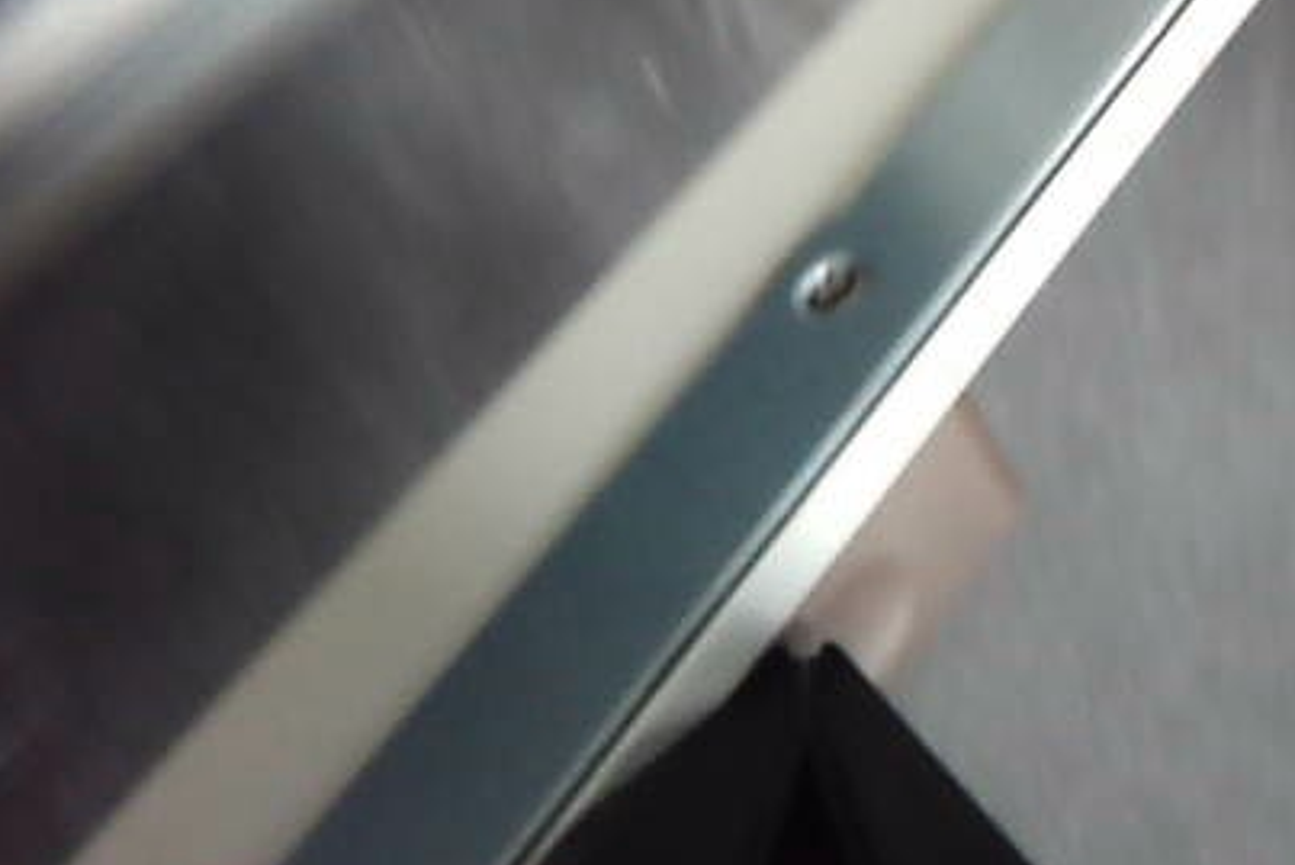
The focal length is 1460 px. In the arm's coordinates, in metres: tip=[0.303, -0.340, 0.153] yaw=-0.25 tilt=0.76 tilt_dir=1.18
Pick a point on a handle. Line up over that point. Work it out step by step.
Handle: at (930, 532)
Where the gripper would land: (719, 813)
Error right in the image ≈ 0.009 m
Error up in the image ≈ 0.013 m
Image right, in the arm's axes = (cos(yaw), sin(yaw)) = (cos(-0.25), sin(-0.25)) = (0.969, -0.247)
Image up, in the arm's axes = (-sin(yaw), cos(yaw)) = (0.247, 0.969)
Move = error right · image right + error up · image up = 0.009 · (0.969, -0.247) + 0.013 · (0.247, 0.969) = (0.012, 0.010) m
New position = tip + move = (0.303, -0.340) + (0.012, 0.010) = (0.315, -0.330) m
Length of the move = √(0.012² + 0.010²) = 0.016 m
Lined up before the move (within 0.02 m)? 0.016 < 0.02, so yes
